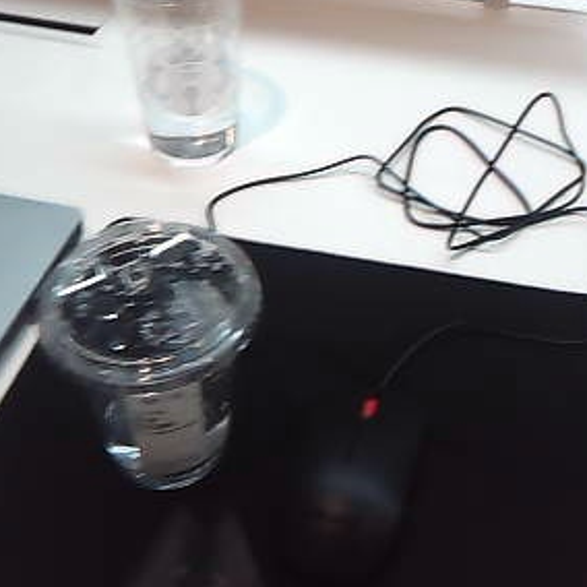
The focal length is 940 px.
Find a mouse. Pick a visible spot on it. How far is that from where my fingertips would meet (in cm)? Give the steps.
Where the fingertips would meet: at (209, 555), depth ~ 9.6 cm
Mouse: at (356, 480), depth ~ 43.0 cm
Forward = object depth - fingertip depth = 43.0 - 9.6 = 33.4 cm
Right of the fingertips ~ 3.6 cm
Down from the fingertips ~ 9.6 cm
Straight-line distance = sqrt(forward**2 + right**2 + down**2) = sqrt(33.4**2 + 3.6**2 + 9.6**2) = 34.9 cm
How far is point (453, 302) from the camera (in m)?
0.550
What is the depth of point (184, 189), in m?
0.639
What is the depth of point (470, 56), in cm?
75.7
